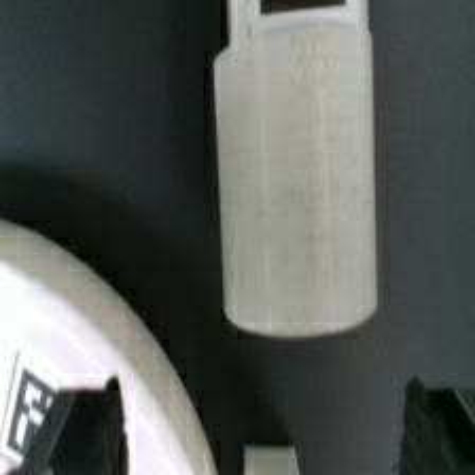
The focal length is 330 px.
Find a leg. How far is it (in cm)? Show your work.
Pixel: (297, 181)
Edges: (220, 169), (375, 166)
Size in pixels = √((375 − 220)² + (169 − 166)²) = 155 px
Physical size ≈ 3.7 cm
Distance = focal length × physical size / size in pixels = 330 × 3.7 / 155 = 7.9 cm
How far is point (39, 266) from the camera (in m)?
0.103
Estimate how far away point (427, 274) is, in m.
0.126
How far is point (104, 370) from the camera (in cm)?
10.7
